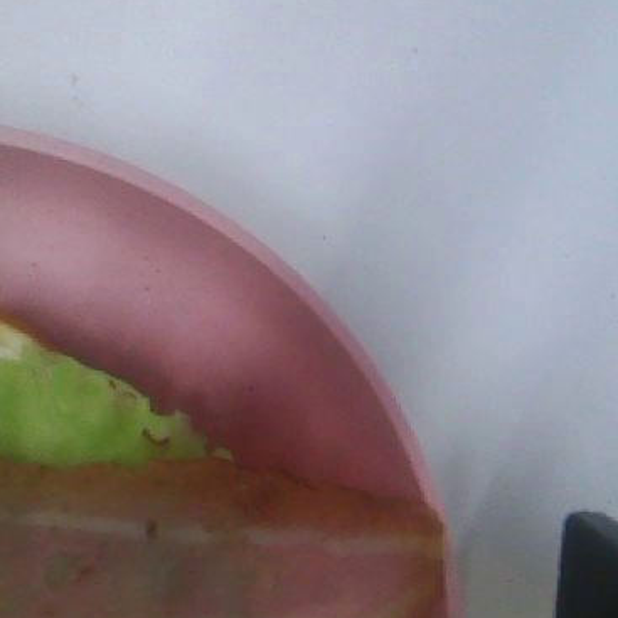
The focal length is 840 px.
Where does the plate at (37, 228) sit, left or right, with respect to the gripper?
left

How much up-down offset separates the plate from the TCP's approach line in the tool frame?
3.7cm up

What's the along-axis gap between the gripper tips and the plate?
6.8cm

